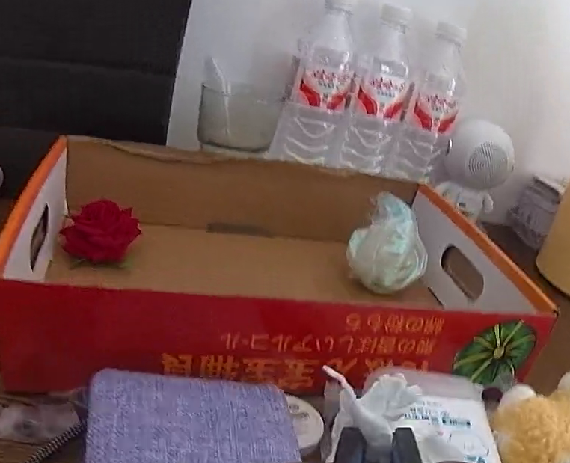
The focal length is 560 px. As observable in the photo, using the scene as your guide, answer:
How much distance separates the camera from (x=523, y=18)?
1.963 feet

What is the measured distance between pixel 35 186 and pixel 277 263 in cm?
20.8

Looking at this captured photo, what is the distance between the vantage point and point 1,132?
462mm

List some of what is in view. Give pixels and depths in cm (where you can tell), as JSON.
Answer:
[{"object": "pale green wad", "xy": [388, 252], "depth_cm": 42.6}, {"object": "glass", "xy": [238, 117]}, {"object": "red cardboard box", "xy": [261, 357], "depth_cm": 28.7}, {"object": "black paper bag", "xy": [59, 5], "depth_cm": 43.0}]

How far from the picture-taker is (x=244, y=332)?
0.908 ft

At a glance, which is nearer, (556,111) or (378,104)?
(378,104)

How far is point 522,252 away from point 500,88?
8.05 inches

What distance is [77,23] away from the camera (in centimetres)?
43.8

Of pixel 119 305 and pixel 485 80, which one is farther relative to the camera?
pixel 485 80

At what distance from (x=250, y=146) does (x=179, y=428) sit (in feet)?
1.18

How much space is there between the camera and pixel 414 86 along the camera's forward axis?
576 millimetres

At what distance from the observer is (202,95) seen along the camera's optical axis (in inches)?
21.68

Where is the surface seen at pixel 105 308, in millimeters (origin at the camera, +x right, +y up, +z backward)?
(-86, -34, -253)

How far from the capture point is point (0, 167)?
44.8cm

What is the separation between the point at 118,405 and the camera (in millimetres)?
237

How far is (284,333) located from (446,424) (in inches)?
3.67

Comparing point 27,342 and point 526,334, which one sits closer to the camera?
point 27,342

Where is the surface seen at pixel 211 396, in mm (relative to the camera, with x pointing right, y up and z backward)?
(-36, -76, -256)
